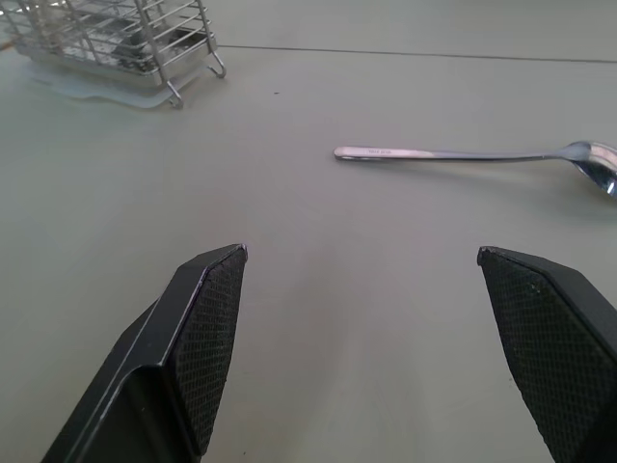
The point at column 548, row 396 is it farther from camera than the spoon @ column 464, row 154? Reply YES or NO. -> NO
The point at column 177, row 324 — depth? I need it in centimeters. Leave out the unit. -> 6
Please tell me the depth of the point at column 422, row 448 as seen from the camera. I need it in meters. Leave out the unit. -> 0.12
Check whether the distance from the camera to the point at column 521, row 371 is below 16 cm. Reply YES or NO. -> YES
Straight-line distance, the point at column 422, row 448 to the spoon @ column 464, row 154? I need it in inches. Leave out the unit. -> 6
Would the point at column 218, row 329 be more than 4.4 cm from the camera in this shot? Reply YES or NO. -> YES
